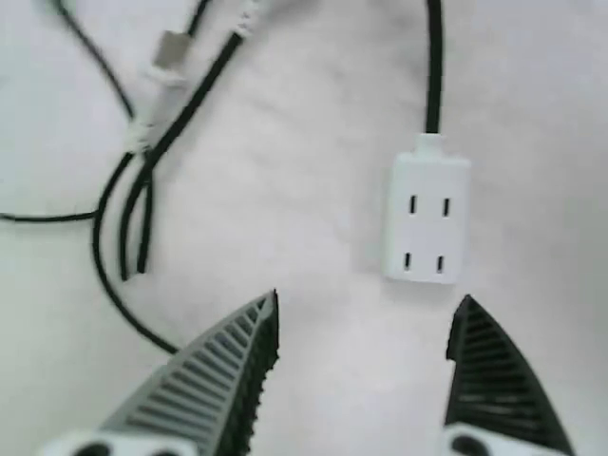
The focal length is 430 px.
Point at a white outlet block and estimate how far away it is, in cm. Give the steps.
Location: (427, 221)
Edge pixels: (420, 281), (433, 134)
Size in the image = √((433 - 420)² + (281 - 134)²) = 148 px
Actual size ≈ 6.1 cm
Depth = focal length × actual size / size in the image = 430 × 6.1 / 148 = 17.7 cm
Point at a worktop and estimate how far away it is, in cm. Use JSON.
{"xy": [304, 142], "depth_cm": 18.2}
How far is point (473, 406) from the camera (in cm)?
8.5
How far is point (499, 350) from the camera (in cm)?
9.9
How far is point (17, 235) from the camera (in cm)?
21.7
